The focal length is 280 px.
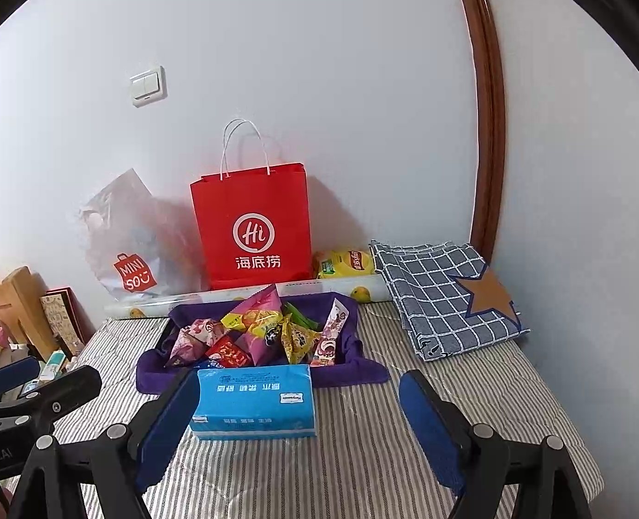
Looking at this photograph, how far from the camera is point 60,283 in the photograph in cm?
66.4

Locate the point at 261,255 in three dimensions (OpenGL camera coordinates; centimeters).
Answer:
(-12.0, 1.0, -58.4)

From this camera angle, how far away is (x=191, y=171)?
596mm

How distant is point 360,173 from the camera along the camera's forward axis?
642mm

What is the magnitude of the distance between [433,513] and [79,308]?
1100mm

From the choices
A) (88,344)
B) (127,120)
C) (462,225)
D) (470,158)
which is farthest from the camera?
(462,225)

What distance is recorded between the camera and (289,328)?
393mm

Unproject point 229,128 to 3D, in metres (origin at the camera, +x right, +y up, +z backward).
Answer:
(-0.194, 0.299, -0.566)

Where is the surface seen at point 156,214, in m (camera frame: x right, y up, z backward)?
(-0.343, 0.106, -0.530)

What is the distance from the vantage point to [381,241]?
0.720 meters

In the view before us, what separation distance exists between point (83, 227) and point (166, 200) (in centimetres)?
22.0

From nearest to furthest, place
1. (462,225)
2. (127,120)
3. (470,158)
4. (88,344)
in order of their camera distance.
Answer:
(88,344), (127,120), (470,158), (462,225)

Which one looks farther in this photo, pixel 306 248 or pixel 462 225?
pixel 462 225

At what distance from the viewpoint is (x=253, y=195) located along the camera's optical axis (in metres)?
0.528

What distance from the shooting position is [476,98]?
0.563 m

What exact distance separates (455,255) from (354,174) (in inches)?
11.93

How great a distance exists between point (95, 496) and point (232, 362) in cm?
29.7

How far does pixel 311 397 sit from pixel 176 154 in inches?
23.14

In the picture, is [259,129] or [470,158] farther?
[470,158]

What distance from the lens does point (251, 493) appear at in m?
0.228

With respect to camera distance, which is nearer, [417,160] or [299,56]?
[299,56]

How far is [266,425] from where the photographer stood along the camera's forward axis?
285 mm

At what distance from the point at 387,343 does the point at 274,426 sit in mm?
260
